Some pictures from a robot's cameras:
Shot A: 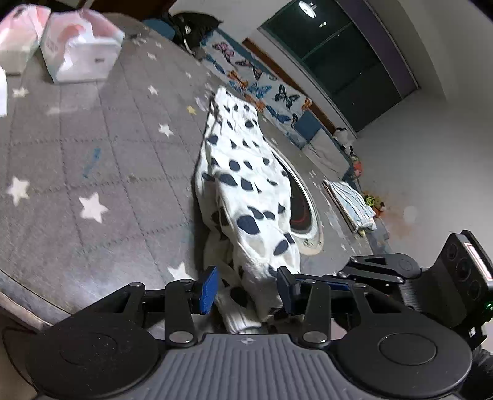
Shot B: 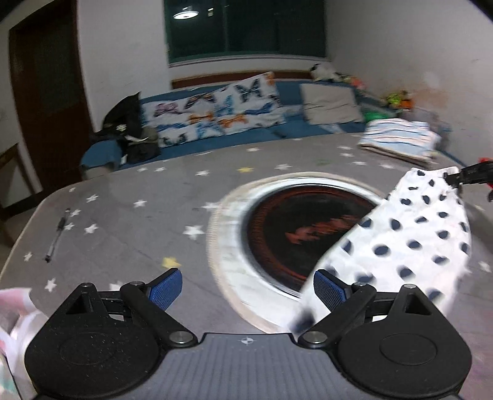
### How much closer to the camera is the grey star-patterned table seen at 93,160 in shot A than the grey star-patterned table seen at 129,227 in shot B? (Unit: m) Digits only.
0.151

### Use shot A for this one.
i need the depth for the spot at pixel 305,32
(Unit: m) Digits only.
2.083

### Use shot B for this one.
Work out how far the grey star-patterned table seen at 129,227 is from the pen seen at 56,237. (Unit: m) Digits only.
0.162

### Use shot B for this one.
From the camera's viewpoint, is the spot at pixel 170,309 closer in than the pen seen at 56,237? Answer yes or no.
yes

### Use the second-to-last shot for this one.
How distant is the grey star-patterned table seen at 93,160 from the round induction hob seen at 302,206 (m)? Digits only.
0.405

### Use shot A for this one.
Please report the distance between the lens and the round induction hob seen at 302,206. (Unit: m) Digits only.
0.480

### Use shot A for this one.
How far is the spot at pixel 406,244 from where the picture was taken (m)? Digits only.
1.790

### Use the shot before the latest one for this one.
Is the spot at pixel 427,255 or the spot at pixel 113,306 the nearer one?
spot at pixel 113,306

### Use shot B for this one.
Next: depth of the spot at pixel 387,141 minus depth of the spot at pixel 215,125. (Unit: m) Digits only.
-1.172

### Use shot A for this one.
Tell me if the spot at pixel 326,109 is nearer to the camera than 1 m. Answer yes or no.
no

